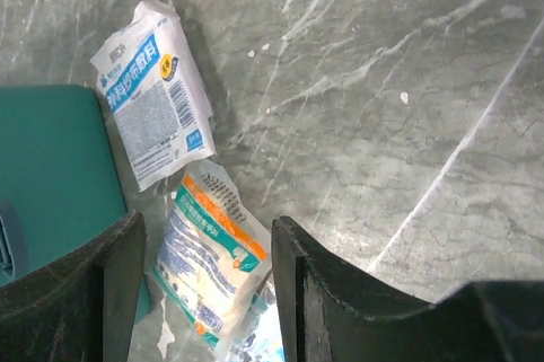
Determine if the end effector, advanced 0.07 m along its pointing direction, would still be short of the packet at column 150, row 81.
yes
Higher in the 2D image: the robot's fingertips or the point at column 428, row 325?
The robot's fingertips are higher in the 2D image.
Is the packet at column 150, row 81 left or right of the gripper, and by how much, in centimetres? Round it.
It's 5 cm left.
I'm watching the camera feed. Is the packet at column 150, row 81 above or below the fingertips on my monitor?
The packet at column 150, row 81 appears above the fingertips in the frame.
